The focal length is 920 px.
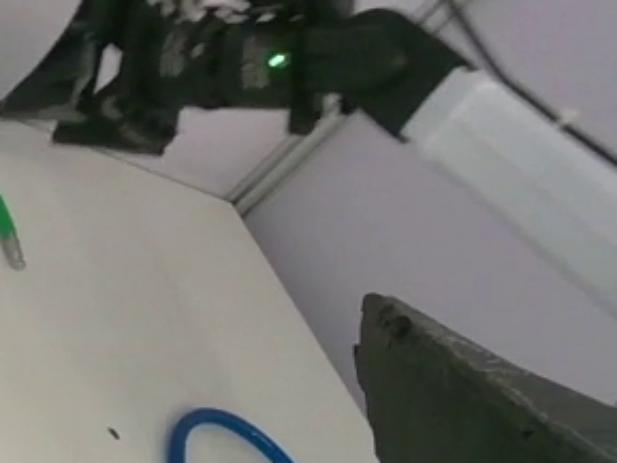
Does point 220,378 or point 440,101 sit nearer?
point 440,101

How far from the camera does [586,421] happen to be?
10.3cm

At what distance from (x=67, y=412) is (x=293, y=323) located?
43.1cm

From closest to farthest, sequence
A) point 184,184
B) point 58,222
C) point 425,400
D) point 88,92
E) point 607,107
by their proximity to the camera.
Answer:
1. point 425,400
2. point 88,92
3. point 58,222
4. point 607,107
5. point 184,184

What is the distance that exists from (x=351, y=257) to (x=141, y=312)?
1.208 feet

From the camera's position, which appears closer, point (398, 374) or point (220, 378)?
point (398, 374)

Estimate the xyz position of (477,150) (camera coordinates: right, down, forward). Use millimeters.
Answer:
(84, -43, 514)

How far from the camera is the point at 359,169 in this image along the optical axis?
3.621 feet

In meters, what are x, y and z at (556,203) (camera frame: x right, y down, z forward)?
(0.121, -0.015, 0.508)

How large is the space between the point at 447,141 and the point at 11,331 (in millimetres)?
310

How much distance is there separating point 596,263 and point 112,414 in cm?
32.4

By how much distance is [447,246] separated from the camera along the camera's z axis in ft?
3.400

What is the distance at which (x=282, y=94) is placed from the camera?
55.2 centimetres

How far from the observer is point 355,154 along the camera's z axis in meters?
1.113

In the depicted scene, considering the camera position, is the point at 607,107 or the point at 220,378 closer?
the point at 220,378

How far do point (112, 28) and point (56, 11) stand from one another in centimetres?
25.4

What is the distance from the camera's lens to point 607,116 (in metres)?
0.980

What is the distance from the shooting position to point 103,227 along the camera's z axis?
82.0cm

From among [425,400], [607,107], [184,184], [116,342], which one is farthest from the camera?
[184,184]

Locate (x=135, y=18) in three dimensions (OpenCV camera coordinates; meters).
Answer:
(-0.111, -0.137, 0.579)

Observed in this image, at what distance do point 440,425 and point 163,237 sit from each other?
31.46 inches

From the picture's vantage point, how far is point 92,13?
1.881ft

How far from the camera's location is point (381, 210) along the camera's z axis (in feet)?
3.546
